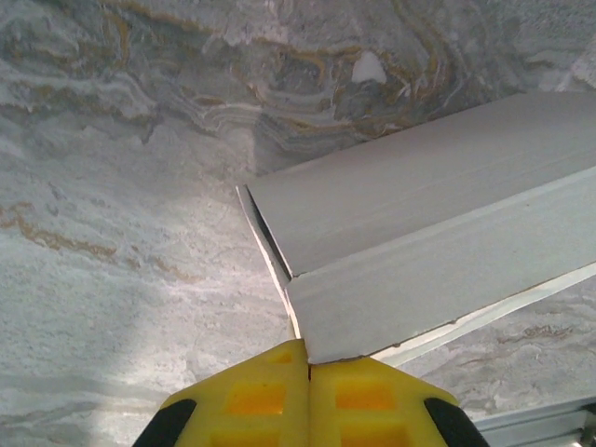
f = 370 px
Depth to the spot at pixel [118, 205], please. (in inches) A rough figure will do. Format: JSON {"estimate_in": 8}
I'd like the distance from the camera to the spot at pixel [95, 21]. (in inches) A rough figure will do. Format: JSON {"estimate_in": 7}
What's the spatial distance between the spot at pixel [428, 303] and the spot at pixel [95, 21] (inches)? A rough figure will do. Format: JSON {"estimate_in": 8}
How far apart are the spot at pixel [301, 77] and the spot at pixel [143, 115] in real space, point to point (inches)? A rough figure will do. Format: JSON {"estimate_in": 4}
